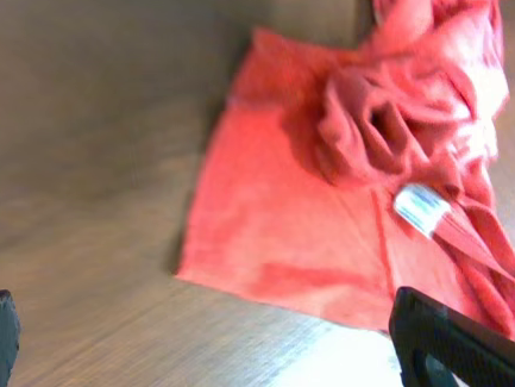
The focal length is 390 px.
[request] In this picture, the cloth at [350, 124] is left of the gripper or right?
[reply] right
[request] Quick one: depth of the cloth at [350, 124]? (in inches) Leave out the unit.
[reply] 11.2
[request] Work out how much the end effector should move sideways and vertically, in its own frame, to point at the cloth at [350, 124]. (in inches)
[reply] 4.2 to the right, then 0.8 down
